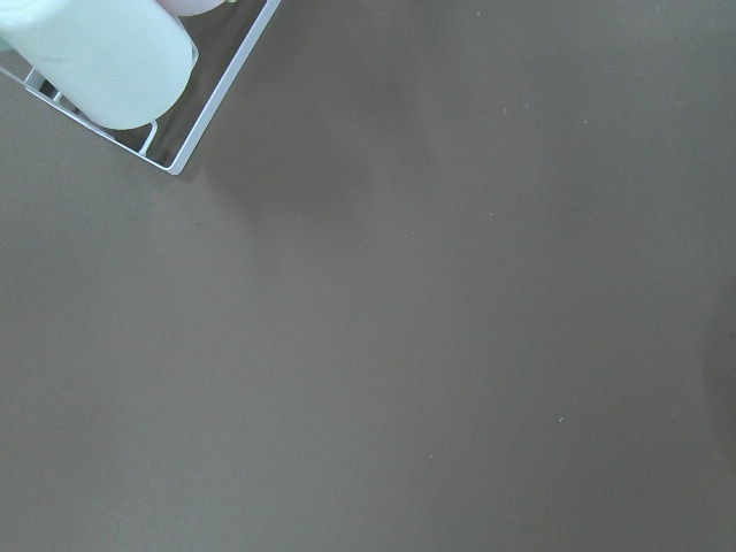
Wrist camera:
<question>I'd like the distance from the camera to point (x=621, y=178).</question>
<answer>0.365m.</answer>
<question>I'd like the distance from the camera to point (x=238, y=343).</question>
<answer>0.374m.</answer>
<question>I'd like the distance from the camera to point (x=573, y=490).</question>
<answer>0.352m.</answer>
<question>I'd like the distance from the camera to point (x=383, y=24).</question>
<answer>0.384m.</answer>
<question>I'd like the distance from the camera to point (x=485, y=247).</question>
<answer>0.368m.</answer>
<question>I'd like the distance from the camera to point (x=592, y=429).</question>
<answer>0.354m.</answer>
<question>What's the camera's distance to point (x=722, y=460)?</question>
<answer>0.347m.</answer>
